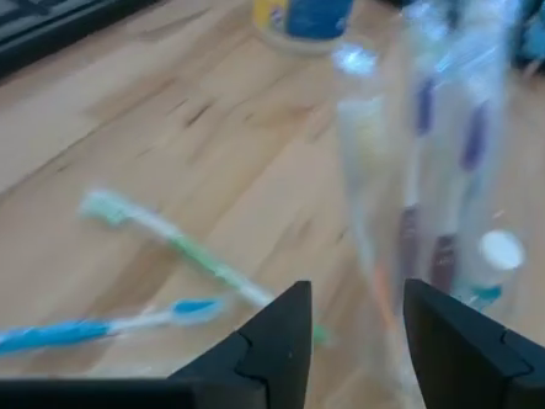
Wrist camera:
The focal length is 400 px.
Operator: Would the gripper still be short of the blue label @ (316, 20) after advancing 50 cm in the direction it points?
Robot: No
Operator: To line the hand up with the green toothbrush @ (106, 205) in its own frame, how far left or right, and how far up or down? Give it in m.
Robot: 0.16 m left, 0.03 m down
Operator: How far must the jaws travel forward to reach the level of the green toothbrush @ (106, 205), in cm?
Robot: About 17 cm
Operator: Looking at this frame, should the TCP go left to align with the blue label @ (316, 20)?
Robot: Yes
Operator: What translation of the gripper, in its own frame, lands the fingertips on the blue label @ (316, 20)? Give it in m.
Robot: 0.02 m left, 0.11 m up, 0.36 m forward
